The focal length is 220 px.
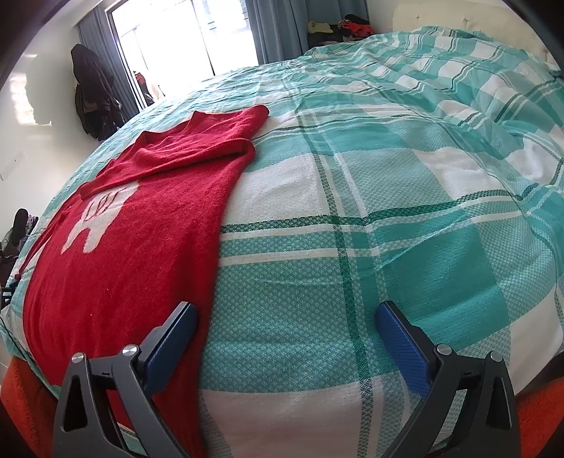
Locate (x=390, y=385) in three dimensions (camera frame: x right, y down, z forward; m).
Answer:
(0.047, 0.064, 0.073)

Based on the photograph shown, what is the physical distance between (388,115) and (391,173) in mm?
160

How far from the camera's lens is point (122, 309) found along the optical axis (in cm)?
10.3

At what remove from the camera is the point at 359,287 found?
10.2cm

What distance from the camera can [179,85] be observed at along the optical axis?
2155 millimetres

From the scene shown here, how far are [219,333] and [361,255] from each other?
84 mm

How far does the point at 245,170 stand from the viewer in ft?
0.62

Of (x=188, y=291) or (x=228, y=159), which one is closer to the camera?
(x=188, y=291)

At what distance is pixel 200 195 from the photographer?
159 mm

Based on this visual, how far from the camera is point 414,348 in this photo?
64mm

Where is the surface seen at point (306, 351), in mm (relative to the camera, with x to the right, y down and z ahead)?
(9, 49, 88)

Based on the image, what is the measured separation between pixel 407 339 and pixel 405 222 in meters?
0.08

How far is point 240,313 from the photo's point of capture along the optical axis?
102 millimetres

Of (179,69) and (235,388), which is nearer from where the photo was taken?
(235,388)

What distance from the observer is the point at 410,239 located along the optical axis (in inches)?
4.40

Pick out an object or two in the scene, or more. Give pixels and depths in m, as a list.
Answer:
- sweater [134,240]: 0.137 m

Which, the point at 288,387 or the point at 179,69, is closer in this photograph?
the point at 288,387

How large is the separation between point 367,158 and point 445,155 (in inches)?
3.39
